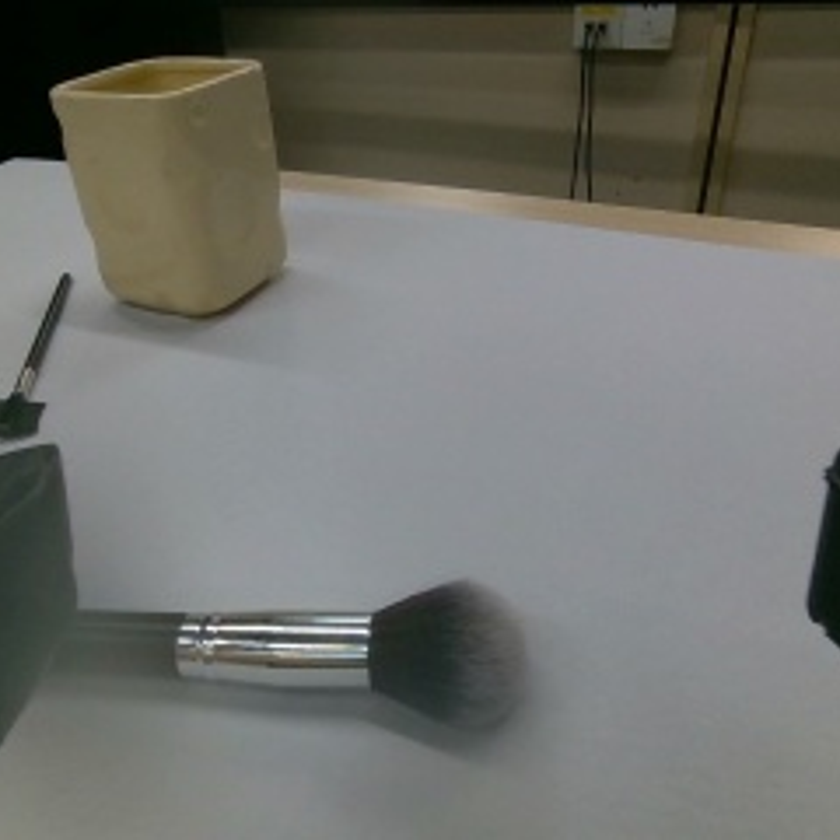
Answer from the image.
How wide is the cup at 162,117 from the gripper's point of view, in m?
Around 0.097 m, I'd say.

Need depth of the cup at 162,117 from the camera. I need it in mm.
About 322 mm.

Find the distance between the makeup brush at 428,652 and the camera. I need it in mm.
Depth: 181 mm.

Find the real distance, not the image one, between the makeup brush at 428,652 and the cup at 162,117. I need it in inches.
My estimate is 10.0 in.

